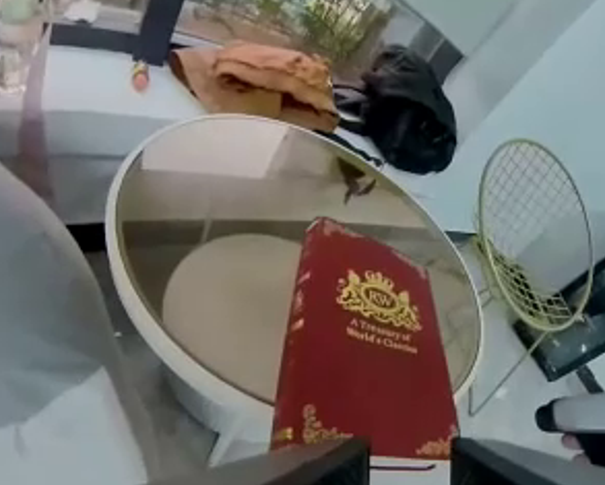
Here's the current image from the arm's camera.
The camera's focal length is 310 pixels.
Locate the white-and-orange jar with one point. no white-and-orange jar in this image
